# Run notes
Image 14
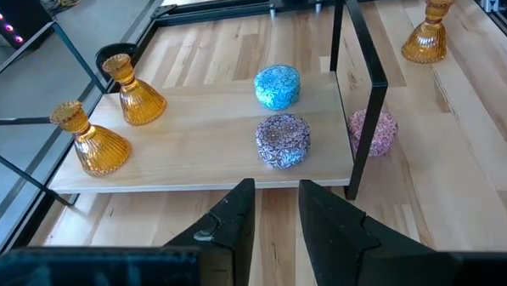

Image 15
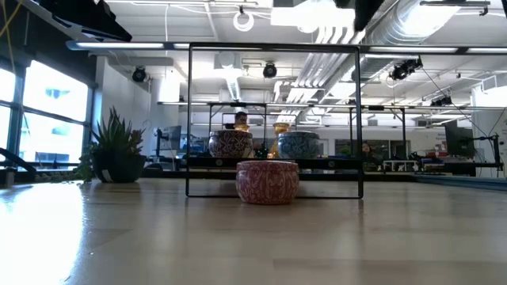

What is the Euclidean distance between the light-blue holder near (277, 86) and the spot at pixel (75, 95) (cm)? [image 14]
219.9 cm
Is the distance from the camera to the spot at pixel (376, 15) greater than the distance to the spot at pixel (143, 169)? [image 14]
Yes
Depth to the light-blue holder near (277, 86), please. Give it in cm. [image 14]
36.2 cm
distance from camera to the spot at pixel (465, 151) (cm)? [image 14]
35.4 cm
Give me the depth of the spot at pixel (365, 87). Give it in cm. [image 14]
45.8 cm
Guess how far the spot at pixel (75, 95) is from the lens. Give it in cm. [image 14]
205.6 cm
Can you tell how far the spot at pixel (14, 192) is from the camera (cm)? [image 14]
152.2 cm
